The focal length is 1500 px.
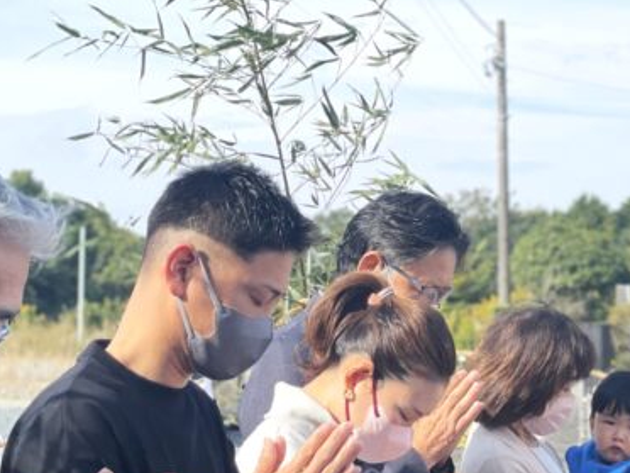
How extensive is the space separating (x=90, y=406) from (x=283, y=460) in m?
0.33

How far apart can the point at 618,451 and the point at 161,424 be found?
84.2 inches

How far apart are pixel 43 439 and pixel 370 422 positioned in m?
0.88

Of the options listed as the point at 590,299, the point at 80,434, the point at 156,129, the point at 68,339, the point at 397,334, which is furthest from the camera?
the point at 590,299

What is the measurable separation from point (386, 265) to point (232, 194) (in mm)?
1374

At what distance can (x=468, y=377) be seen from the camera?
11.6 ft

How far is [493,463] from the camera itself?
136 inches

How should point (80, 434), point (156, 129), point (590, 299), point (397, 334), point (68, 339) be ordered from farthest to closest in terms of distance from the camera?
1. point (590, 299)
2. point (68, 339)
3. point (156, 129)
4. point (397, 334)
5. point (80, 434)

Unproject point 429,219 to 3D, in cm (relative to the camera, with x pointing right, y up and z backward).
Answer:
(32, 5, -421)

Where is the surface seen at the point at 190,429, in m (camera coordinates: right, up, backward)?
(-0.22, -0.34, -2.65)

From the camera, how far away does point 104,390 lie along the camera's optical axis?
99.3 inches

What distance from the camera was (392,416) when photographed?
314 centimetres

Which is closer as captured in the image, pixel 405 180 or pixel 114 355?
pixel 114 355

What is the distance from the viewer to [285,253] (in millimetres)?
2893

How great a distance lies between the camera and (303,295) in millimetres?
5080

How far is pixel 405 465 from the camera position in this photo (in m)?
3.36

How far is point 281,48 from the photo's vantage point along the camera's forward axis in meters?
4.43

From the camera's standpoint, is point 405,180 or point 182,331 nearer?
point 182,331

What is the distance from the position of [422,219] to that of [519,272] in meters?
30.7

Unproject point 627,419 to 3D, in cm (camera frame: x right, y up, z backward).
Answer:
(91, -53, -435)

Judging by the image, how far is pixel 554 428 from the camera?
12.7ft

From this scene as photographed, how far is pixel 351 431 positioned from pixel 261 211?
1.99ft
